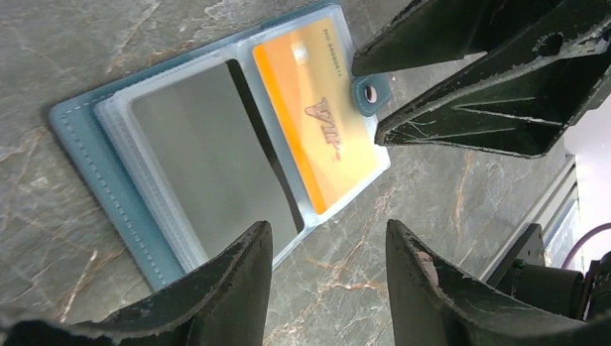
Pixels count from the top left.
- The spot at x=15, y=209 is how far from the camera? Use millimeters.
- Relative to the camera, the spot at x=15, y=209 sits at a depth of 139 mm.
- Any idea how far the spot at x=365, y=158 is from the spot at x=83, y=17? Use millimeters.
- As the crow flies, the spot at x=365, y=158 to the spot at x=83, y=17 is 145 mm.
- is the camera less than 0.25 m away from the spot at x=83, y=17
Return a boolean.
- true
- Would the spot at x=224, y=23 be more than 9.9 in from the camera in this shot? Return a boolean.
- false
